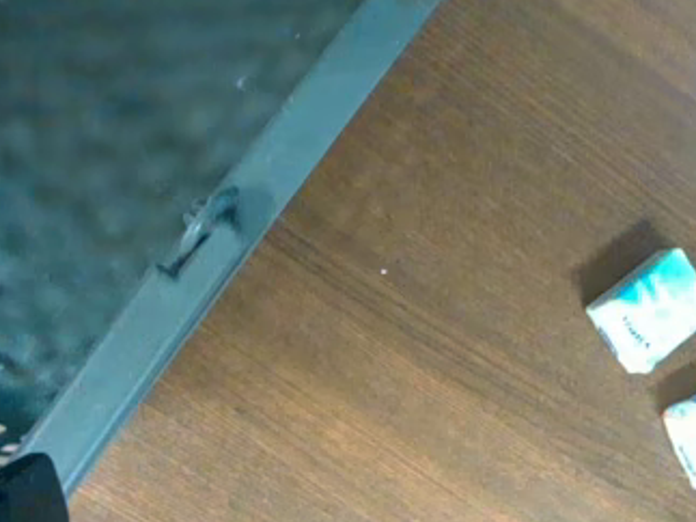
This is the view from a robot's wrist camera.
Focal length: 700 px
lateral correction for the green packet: right
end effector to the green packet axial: 12.8 inches
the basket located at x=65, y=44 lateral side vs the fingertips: left
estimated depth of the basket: 16.7 inches
